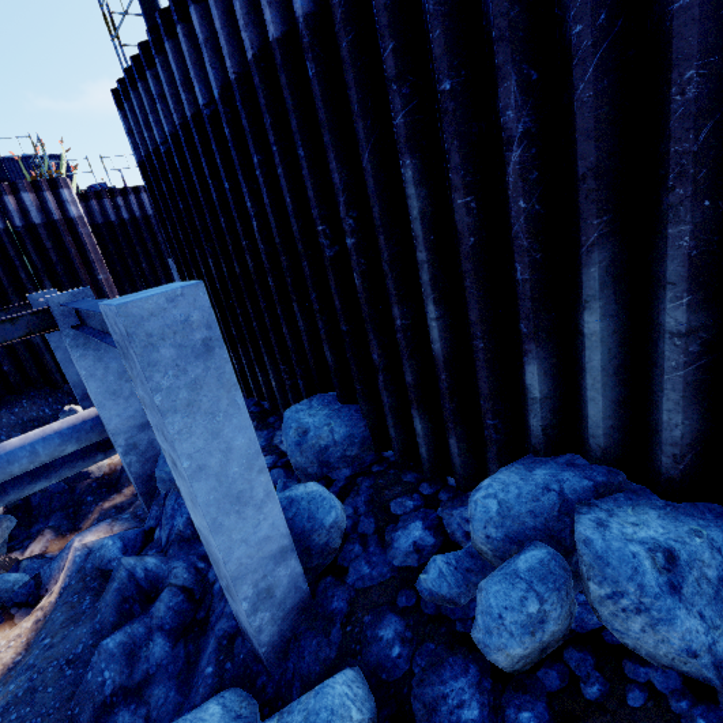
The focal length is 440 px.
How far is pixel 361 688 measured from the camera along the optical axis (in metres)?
3.35

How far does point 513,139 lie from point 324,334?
11.1 feet

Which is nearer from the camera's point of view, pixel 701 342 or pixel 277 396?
pixel 701 342

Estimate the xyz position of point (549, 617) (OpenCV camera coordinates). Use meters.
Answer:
(1.25, 1.70, 2.82)

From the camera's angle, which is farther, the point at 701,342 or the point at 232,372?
the point at 232,372

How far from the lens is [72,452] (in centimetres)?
946

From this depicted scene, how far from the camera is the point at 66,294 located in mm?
6892

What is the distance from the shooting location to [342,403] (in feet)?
20.0

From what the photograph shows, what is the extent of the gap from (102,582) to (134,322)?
5567 millimetres

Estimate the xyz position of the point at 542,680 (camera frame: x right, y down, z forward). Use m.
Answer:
(1.23, 2.16, 2.87)

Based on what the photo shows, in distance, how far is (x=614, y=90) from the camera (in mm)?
2510

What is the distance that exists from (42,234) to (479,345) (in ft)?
52.1

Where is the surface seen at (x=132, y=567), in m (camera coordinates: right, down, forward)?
(-3.07, 2.78, 5.90)

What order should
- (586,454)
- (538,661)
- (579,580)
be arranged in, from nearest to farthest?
(538,661), (579,580), (586,454)

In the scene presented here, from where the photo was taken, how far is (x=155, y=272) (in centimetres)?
2033

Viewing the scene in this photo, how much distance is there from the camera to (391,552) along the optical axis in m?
4.32

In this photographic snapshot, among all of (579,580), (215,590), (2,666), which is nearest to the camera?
(579,580)

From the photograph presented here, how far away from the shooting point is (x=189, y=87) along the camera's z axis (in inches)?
244

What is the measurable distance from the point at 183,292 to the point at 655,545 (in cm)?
355

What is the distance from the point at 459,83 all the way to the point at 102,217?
19.9m

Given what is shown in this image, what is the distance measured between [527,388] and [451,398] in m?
0.93

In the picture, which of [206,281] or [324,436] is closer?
[324,436]

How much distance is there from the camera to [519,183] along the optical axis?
3.05 meters
